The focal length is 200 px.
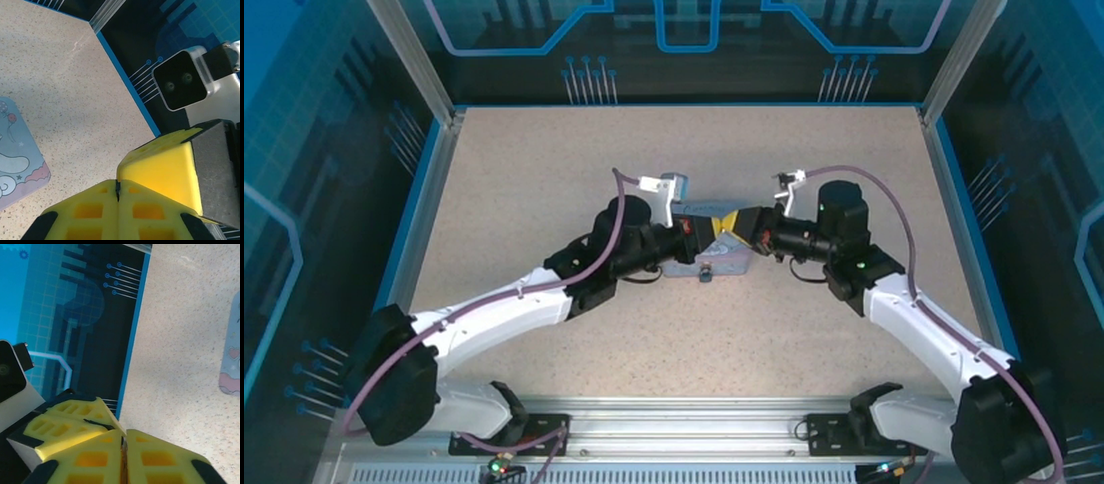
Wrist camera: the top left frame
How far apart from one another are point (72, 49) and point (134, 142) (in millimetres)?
318

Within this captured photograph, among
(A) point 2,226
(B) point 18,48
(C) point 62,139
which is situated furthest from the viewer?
(B) point 18,48

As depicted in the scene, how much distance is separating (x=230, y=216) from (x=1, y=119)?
24.9cm

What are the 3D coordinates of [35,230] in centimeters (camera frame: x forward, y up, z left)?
(5.3, -3.1, 2.4)

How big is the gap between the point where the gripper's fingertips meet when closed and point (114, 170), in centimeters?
35.2

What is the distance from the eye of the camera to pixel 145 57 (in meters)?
0.689

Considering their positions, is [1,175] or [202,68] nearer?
[202,68]

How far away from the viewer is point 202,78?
0.144 metres

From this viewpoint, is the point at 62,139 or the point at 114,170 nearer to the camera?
the point at 62,139

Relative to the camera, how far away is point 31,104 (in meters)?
0.367

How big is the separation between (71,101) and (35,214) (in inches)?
9.70

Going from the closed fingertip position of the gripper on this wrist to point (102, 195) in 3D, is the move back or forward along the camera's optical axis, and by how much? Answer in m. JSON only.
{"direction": "back", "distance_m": 0.019}

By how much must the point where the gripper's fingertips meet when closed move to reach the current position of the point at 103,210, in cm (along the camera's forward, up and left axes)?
(-2.8, 0.4, 0.5)

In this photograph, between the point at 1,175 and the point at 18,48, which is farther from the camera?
the point at 18,48

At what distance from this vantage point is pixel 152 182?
9.5cm

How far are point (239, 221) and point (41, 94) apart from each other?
0.383m

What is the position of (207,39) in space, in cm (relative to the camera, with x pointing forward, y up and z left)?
(56.9, 23.4, -25.5)

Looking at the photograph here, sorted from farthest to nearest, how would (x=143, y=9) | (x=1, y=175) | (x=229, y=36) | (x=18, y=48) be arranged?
(x=143, y=9)
(x=229, y=36)
(x=18, y=48)
(x=1, y=175)

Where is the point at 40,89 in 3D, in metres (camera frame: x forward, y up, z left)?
(0.401, 0.064, 0.165)

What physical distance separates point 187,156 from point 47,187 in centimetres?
28.0

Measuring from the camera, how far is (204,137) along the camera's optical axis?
0.338 feet

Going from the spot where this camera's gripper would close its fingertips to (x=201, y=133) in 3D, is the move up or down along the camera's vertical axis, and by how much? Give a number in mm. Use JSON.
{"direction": "up", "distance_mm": 27}

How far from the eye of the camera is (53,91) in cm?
42.4

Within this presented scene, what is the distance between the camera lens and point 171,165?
0.095m

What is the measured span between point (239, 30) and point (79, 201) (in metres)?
0.622

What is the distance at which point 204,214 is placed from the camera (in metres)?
0.091

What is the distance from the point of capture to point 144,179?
9.6 centimetres
